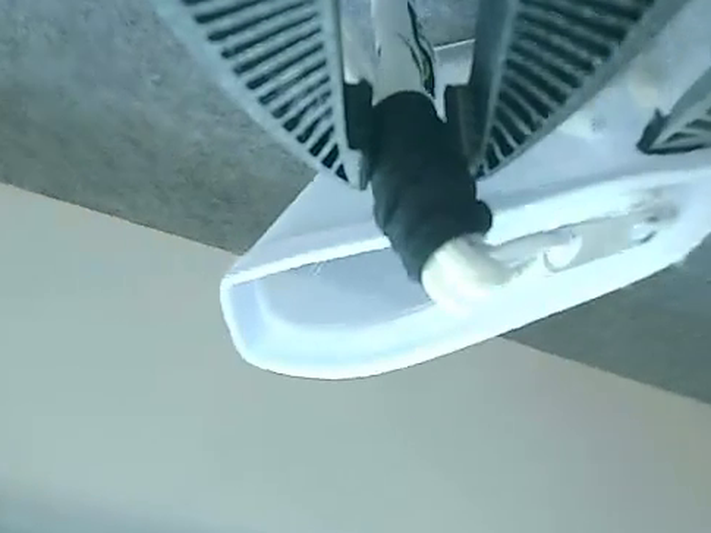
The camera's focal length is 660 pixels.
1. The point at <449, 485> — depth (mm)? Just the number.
489
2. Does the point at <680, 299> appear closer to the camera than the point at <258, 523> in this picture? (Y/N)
N
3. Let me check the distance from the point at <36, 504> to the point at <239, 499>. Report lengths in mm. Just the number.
122
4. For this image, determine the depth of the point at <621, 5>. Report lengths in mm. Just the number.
86
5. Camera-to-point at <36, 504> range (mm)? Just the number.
399
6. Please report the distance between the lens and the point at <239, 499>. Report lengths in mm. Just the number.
436
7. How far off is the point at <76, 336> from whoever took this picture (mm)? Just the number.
457
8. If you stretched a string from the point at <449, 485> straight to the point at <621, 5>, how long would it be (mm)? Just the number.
450
